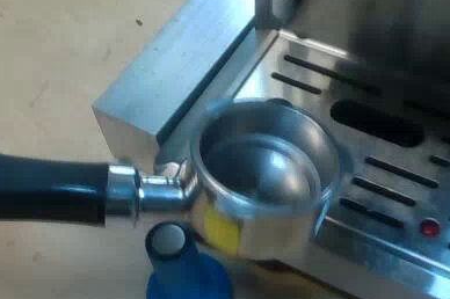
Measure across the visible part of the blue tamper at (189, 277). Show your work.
Physical size ~ 4.6 cm
Endpoints: (149, 278), (228, 277)
Size in pixels = sqrt((228 - 149)**2 + (278 - 277)**2) = 79 px
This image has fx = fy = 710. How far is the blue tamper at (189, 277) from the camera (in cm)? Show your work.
Distance = focal length * physical size / size in pixels = 710 * 4.6 / 79 = 41.3 cm
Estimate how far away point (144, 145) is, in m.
0.444
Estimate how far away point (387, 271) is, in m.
0.358
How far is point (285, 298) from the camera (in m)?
0.417
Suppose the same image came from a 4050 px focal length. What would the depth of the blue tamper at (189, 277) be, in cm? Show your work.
Distance = focal length * physical size / size in pixels = 4050 * 4.6 / 79 = 235.8 cm
